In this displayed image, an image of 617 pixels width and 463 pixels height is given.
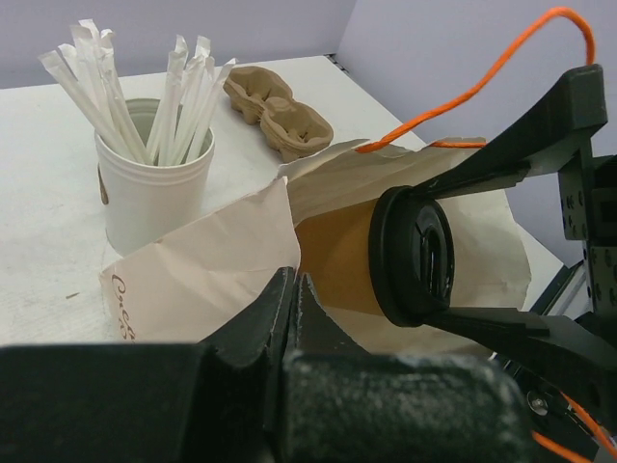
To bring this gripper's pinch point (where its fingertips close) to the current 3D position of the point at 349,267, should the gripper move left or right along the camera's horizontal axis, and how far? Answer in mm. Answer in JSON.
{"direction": "right", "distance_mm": 30}

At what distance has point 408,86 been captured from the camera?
84.1 cm

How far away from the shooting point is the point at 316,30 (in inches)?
34.25

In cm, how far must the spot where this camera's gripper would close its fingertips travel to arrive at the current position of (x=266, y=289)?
3.1

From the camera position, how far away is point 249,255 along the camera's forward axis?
0.169 m

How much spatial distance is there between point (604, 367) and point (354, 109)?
0.746 m

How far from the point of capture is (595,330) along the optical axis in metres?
0.160

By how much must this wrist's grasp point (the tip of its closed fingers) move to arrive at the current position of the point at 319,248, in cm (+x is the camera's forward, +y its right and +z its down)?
(8.3, 1.3, -0.9)

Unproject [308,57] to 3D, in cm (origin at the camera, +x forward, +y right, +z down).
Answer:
(89.0, 0.4, -42.1)

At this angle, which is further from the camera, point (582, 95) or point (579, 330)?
point (579, 330)

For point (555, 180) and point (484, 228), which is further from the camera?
point (555, 180)

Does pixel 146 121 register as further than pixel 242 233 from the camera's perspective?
Yes

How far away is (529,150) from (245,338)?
0.462ft

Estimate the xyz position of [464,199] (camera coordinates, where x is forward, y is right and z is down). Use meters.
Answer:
(0.286, 0.120, -0.028)

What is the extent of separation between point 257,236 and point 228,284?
0.032 meters

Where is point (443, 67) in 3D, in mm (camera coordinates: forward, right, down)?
(769, 281, -345)

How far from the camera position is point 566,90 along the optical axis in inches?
5.13

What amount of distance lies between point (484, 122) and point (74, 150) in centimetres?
71.2

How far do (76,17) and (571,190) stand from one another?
2.185ft

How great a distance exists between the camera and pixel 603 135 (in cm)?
61.5

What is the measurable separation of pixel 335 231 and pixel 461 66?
67.6 centimetres

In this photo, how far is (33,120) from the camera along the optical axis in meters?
0.514

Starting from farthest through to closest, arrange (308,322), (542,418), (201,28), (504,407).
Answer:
(201,28) → (542,418) → (308,322) → (504,407)

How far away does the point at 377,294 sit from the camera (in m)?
0.217

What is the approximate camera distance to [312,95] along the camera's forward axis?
2.586 feet

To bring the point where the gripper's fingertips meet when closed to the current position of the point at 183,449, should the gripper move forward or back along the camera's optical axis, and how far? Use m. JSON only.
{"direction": "back", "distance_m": 0.116}

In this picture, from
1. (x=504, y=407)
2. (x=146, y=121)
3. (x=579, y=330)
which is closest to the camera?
(x=504, y=407)
